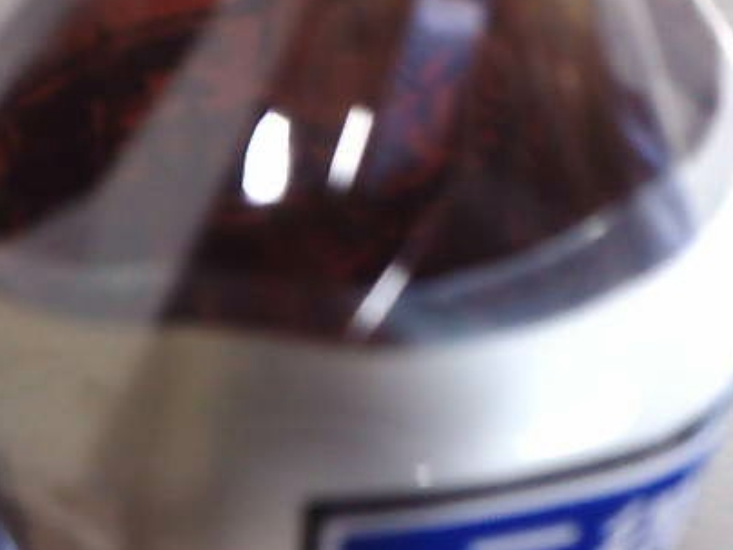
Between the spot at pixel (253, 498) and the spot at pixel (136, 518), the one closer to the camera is the spot at pixel (253, 498).
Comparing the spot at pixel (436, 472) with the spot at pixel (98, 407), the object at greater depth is the spot at pixel (98, 407).
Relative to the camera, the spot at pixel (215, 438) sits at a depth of 14.2 cm.
